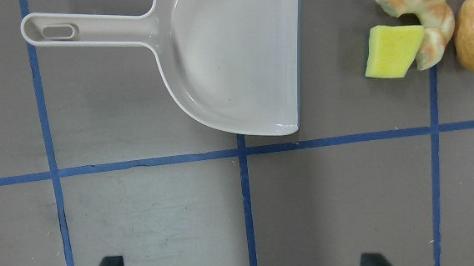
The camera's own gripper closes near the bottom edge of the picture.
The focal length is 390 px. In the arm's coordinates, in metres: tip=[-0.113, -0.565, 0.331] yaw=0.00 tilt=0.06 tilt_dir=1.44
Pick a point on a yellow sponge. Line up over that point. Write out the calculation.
Yellow sponge: pixel (393, 44)
Where the gripper would land: (227, 153)
Offset right in the image ≈ 0.189 m
Offset up in the image ≈ 0.124 m
Image right, in the arm's axes = (cos(yaw), sin(yaw)) = (cos(0.00), sin(0.00)) = (1.000, 0.000)
Image up, in the arm's axes = (-sin(yaw), cos(yaw)) = (0.000, 1.000)
Move = offset right · image right + offset up · image up = 0.189 · (1.000, 0.000) + 0.124 · (0.000, 1.000) = (0.189, 0.124) m
Target = tip + move = (-0.113, -0.565) + (0.189, 0.124) = (0.076, -0.441) m
Distance to move = √(0.189² + 0.124²) = 0.226 m
Lined up already (within 0.02 m)? 0.226 ≥ 0.02, so no
